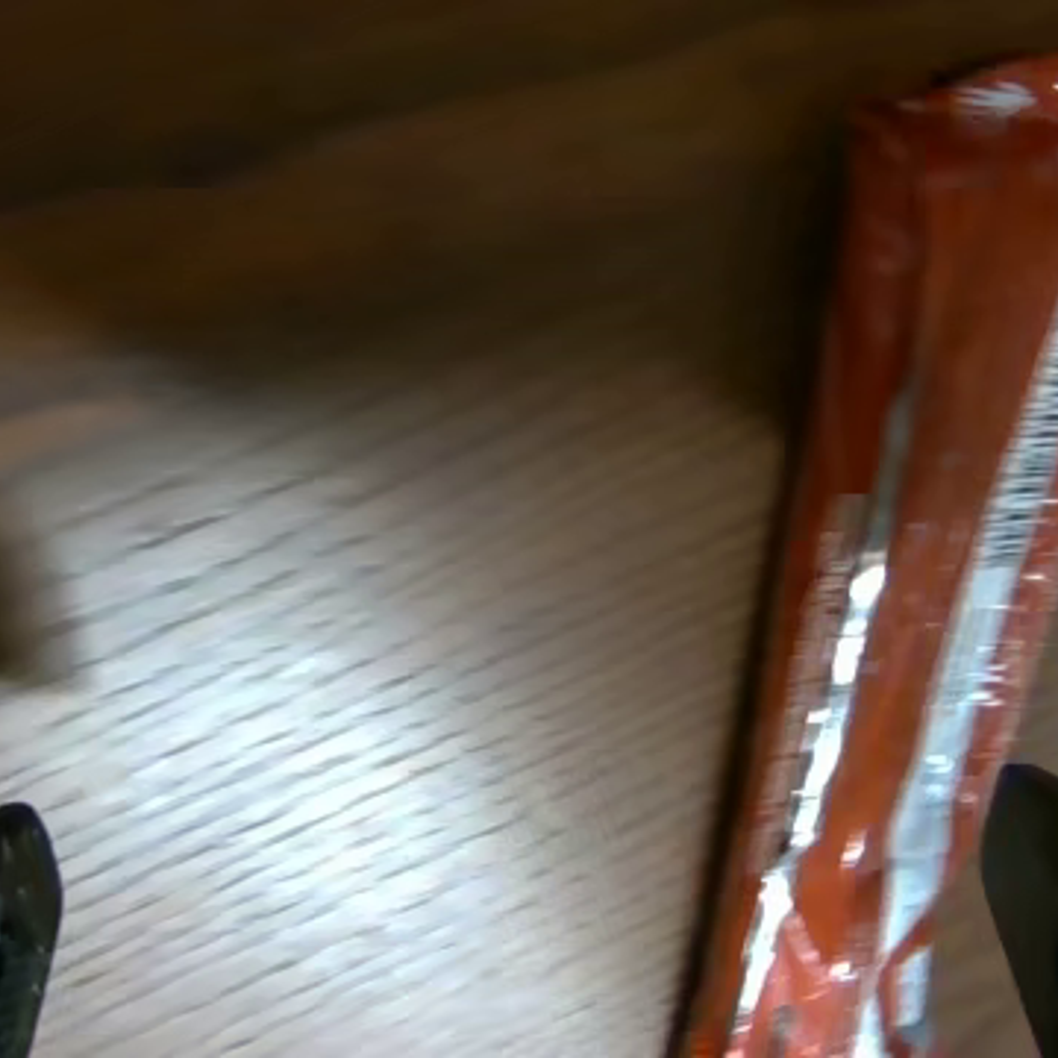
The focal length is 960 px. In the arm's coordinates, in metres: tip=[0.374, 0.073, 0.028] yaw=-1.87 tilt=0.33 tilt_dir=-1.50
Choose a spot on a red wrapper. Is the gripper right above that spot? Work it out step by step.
Red wrapper: pixel (1035, 174)
Going straight down, the gripper lands at: (410, 702)
Error right in the image ≈ 0.069 m
Error up in the image ≈ 0.067 m
Image right, in the arm's axes = (cos(yaw), sin(yaw)) = (cos(-1.87), sin(-1.87)) = (-0.295, -0.956)
Image up, in the arm's axes = (-sin(yaw), cos(yaw)) = (0.956, -0.295)
Move = error right × image right + error up × image up = 0.069 × (-0.295, -0.956) + 0.067 × (0.956, -0.295) = (0.044, -0.086) m
New position = tip + move = (0.374, 0.073) + (0.044, -0.086) = (0.418, -0.013) m
Distance to move = √(0.044² + (-0.086)²) = 0.097 m
Lined up (within 0.02 m)? 0.097 ≥ 0.02, so no
